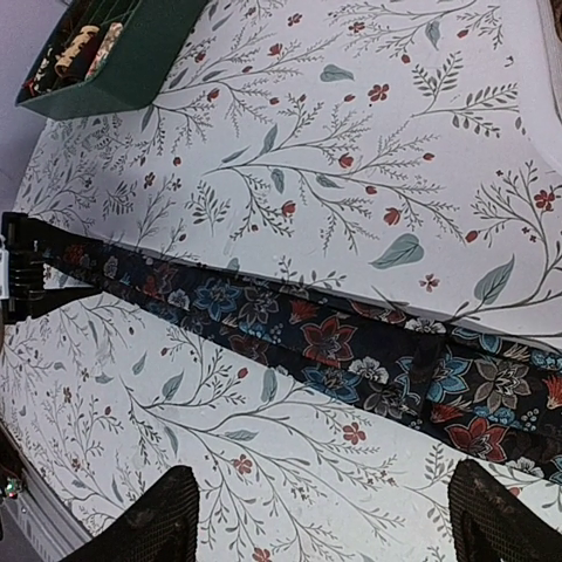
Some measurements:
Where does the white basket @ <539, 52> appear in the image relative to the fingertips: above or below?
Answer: Above.
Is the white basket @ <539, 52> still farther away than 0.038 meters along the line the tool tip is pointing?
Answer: Yes.
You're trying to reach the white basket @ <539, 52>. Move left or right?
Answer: Right.
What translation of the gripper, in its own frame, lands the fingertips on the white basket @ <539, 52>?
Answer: Right 0.087 meters / up 0.115 meters / forward 0.088 meters.
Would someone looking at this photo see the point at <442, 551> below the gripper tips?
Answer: Yes.
